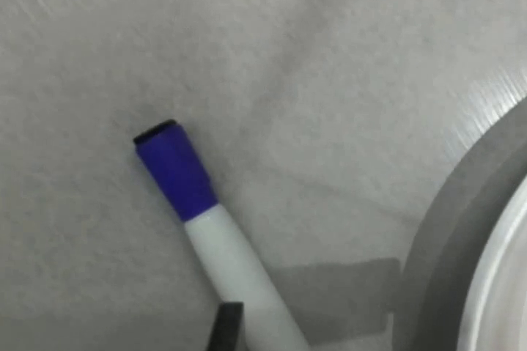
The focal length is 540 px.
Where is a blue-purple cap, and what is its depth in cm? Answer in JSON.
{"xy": [177, 173], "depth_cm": 17.7}
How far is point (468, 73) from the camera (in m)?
0.20
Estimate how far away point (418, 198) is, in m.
0.20
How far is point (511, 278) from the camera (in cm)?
19.4
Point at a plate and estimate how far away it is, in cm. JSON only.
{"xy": [497, 294], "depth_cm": 18.9}
